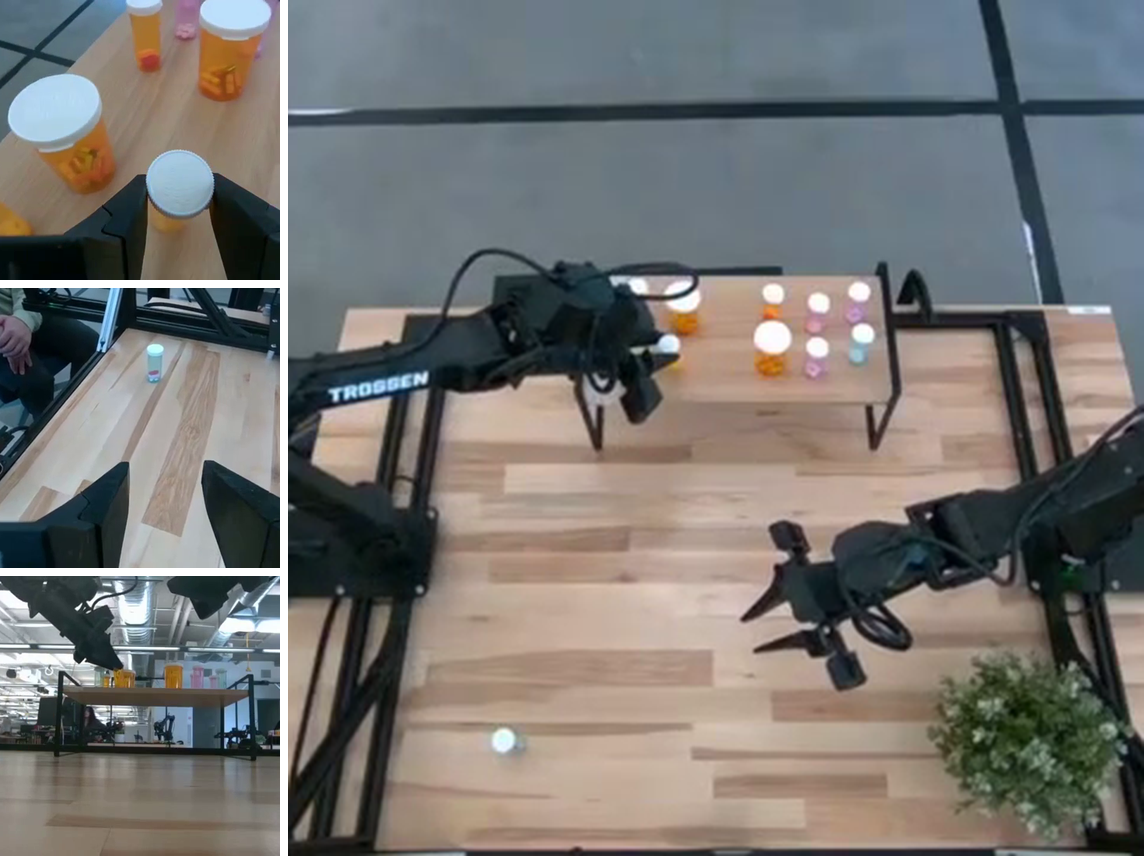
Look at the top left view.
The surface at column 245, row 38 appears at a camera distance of 15.6 cm.
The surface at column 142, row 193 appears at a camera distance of 8.7 cm.
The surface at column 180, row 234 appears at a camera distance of 14.8 cm.
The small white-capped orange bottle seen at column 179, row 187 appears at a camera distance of 9.3 cm.
